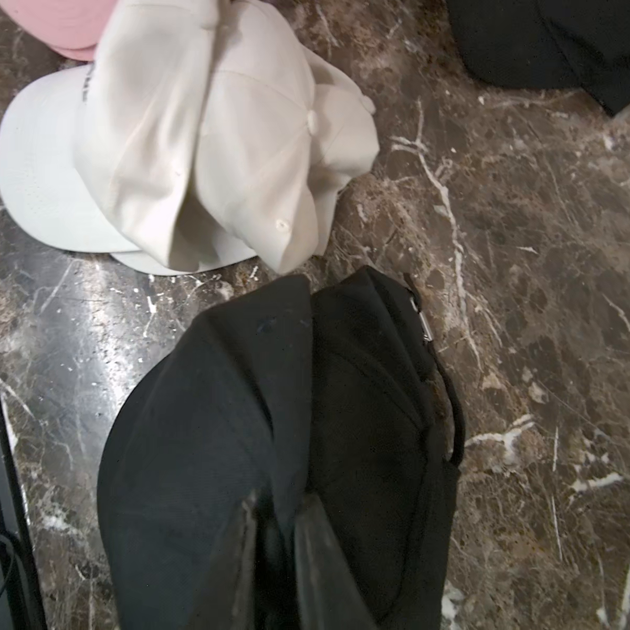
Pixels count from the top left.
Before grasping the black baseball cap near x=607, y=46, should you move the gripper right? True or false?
True.
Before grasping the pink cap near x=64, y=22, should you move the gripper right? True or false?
False.
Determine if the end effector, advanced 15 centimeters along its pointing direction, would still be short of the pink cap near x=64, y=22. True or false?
True.
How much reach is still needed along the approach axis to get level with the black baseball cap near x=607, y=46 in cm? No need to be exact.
29
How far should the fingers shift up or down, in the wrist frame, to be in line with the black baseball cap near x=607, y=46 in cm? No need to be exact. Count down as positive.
-14
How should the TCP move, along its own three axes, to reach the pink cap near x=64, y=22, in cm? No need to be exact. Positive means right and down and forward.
[-18, -16, 30]
